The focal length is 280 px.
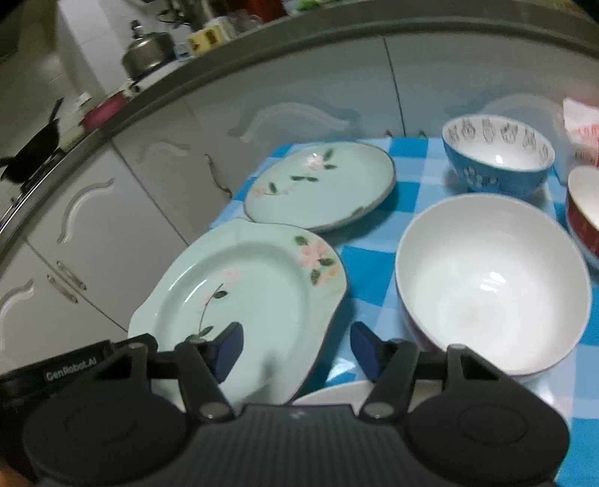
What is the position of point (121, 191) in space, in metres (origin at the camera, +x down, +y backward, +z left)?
(-0.205, -0.677, 0.522)

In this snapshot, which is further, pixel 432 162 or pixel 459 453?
pixel 432 162

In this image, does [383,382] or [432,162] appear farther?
[432,162]

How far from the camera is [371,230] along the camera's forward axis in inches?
9.52

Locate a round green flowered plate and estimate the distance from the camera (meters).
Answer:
(318, 183), 0.311 meters

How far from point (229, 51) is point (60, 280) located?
0.693m

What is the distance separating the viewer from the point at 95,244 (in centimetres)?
63.4

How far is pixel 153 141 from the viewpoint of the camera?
552 millimetres

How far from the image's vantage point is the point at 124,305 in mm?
742

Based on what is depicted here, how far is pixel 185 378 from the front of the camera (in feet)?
0.218

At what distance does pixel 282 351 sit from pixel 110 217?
742 mm

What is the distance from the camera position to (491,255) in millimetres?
158

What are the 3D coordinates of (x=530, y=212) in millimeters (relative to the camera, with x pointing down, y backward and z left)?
(-31, -131, -149)

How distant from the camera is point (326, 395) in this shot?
0.440 feet

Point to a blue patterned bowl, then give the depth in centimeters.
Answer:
(498, 153), 22.3 centimeters

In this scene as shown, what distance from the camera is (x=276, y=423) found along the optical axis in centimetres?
5.1

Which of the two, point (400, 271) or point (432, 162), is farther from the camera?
point (432, 162)

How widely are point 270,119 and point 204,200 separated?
0.335 m

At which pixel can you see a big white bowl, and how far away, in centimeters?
[493,277], 15.6 centimeters

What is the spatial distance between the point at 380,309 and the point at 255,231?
0.128 meters
